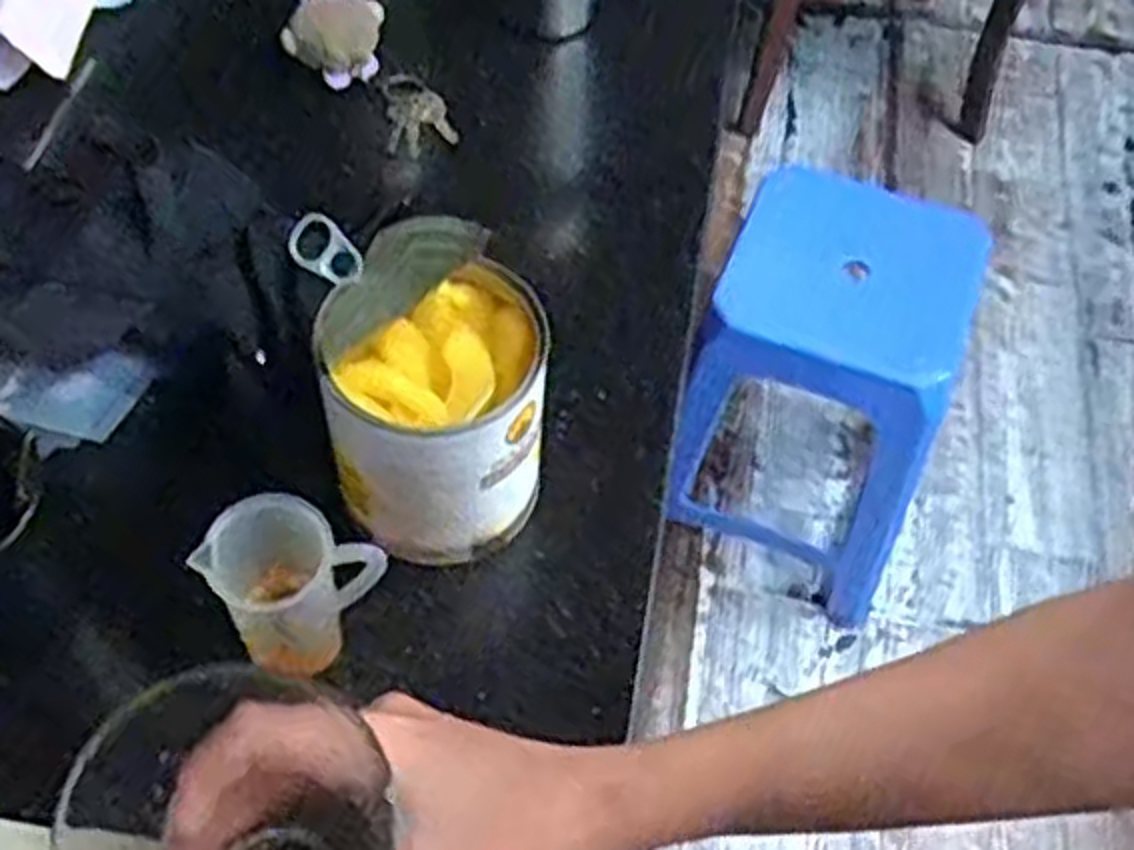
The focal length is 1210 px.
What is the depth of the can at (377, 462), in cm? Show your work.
Edges: (322, 213), (397, 557)
Actual span ≈ 15.7 cm
Span in pixels = √((397 − 322)² + (557 − 213)²) = 352 px
Distance from the camera = focal length × actual span / span in pixels = 1210 × 15.7 / 352 = 54.0 cm
